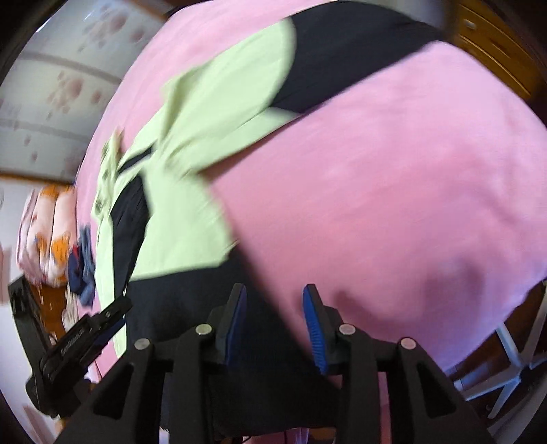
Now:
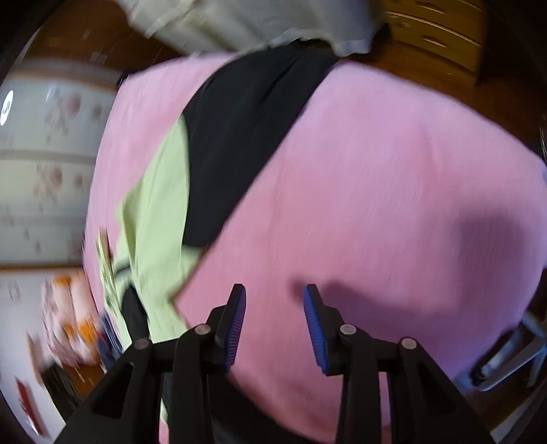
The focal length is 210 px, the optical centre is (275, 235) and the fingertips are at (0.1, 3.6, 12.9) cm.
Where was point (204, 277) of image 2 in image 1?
[281, 145]
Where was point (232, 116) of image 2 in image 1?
[359, 28]
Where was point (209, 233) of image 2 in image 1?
[310, 99]
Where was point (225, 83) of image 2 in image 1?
[352, 7]
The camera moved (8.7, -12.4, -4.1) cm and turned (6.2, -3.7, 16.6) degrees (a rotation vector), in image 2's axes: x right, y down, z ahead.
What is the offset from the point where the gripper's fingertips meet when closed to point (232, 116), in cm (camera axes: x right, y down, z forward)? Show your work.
In image 1: (359, 28)
Lens distortion: too large to triangulate
Depth ≈ 20.9 cm
Right of the camera ≈ -4.9 cm
Down from the camera ≈ -13.6 cm
Offset = (right, down, depth) − fingertips = (-4.9, -13.6, 20.9) − (0.1, 3.6, 12.9) = (-5.0, -17.2, 8.0) cm
Between the fingers? no
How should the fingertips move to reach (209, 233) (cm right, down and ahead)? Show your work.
In image 1: (310, 99)
Lens distortion: too large to triangulate
Depth ≈ 23.5 cm
Right of the camera ≈ -7.7 cm
Down from the camera ≈ -0.2 cm
Offset = (right, down, depth) − fingertips = (-7.7, -0.2, 23.5) − (0.1, 3.6, 12.9) = (-7.8, -3.8, 10.6) cm
Between the fingers? no
